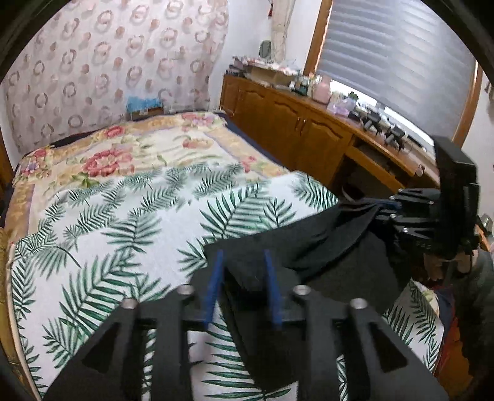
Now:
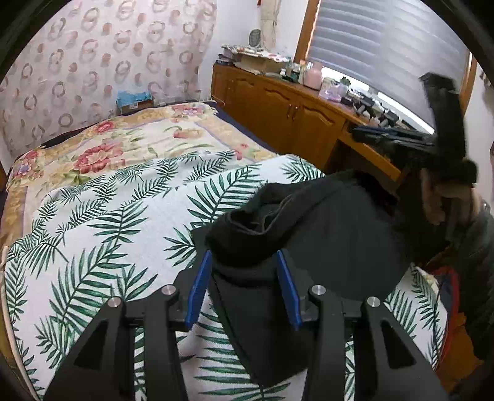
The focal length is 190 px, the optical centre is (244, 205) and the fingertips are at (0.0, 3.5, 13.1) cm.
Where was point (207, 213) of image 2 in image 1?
[219, 228]
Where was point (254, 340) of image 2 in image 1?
[260, 348]
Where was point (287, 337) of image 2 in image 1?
[289, 346]
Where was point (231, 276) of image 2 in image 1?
[241, 288]
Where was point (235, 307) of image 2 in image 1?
[244, 317]
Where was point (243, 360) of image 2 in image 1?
[248, 366]
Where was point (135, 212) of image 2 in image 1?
[149, 223]
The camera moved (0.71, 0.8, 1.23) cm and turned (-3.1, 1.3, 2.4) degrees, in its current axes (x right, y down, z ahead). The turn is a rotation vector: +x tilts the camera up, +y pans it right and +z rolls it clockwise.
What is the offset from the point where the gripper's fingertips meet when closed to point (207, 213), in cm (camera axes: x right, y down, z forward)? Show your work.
Same point in image 1: (219, 228)
Lens distortion: small
Corrected for the turn = (219, 228) rotated by (3.1, -1.3, -2.4) degrees = (216, 219)
Shift in x = 216 − 207 = 9 px, too small to triangulate
Estimated depth ≈ 21.5 cm
Right of the camera = (x − centre x) × depth / focal length = (207 − 244) × 21.5 / 190 = -4.2 cm
Down from the camera = (y − centre y) × depth / focal length = (213 − 205) × 21.5 / 190 = 0.9 cm
Offset = (right, down, depth) − fingertips = (-4.2, 0.9, 21.5) − (0.0, 3.5, 13.1) = (-4.2, -2.6, 8.4) cm
If I closed now, would that point be between the fingertips? no
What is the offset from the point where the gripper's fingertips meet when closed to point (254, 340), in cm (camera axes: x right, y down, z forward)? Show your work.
Same point in image 1: (260, 348)
Lens distortion: too large to triangulate
Estimated depth ≈ 11.6 cm
Right of the camera ≈ 0.7 cm
Down from the camera ≈ 10.2 cm
Offset = (right, down, depth) − fingertips = (0.7, 10.2, 11.6) − (0.0, 3.5, 13.1) = (0.7, 6.7, -1.5) cm
If I closed now, would that point be between the fingertips? no
